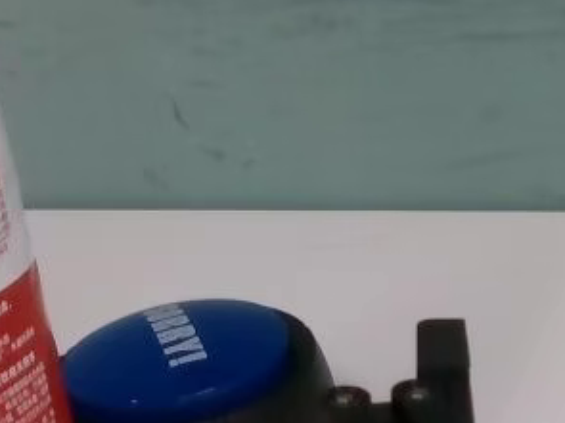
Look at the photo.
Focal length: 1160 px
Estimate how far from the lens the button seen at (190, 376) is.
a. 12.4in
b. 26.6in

a

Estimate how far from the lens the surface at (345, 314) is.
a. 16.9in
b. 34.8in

a

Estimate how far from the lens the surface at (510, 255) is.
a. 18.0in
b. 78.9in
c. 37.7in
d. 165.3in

a

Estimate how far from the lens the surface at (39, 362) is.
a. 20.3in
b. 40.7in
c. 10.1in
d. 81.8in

c

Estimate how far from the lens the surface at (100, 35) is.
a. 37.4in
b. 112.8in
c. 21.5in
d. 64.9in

c

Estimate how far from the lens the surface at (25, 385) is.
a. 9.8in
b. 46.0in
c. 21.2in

a

